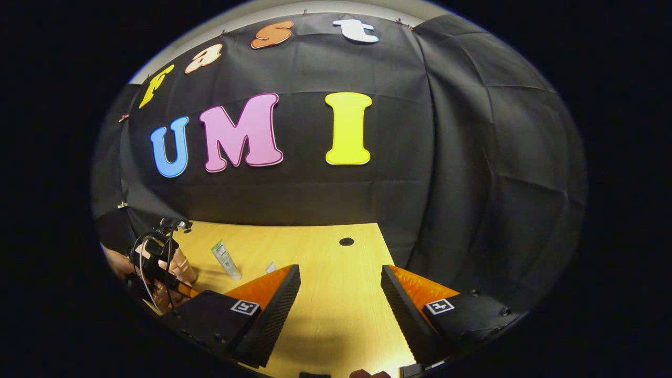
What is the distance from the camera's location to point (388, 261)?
462mm

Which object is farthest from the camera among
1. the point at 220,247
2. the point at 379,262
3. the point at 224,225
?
the point at 224,225

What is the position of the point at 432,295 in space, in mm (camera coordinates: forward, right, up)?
(77, 62, -75)

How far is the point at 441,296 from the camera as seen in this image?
0.07 meters

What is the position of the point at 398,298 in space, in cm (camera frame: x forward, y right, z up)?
(8.7, 4.2, -8.1)

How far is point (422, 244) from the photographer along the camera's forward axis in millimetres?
703

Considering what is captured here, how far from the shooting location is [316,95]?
0.49m

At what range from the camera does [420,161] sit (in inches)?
23.72

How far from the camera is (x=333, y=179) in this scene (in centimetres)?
61.1

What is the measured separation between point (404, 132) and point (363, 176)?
25.3 centimetres

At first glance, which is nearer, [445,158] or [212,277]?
[212,277]

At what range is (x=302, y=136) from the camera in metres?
0.54

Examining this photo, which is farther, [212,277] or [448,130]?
[448,130]

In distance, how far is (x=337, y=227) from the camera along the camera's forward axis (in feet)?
2.27

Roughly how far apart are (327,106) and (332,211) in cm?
45.0

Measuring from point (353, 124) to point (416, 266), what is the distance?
82.3cm

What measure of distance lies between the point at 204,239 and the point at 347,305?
66.6 cm

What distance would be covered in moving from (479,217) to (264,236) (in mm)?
833

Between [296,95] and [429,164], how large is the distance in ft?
1.93

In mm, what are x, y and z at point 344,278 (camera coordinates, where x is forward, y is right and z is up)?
(410, 21, -265)

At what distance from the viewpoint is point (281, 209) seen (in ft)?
2.13

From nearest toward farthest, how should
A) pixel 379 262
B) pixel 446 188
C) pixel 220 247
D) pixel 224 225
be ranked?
1. pixel 220 247
2. pixel 379 262
3. pixel 446 188
4. pixel 224 225
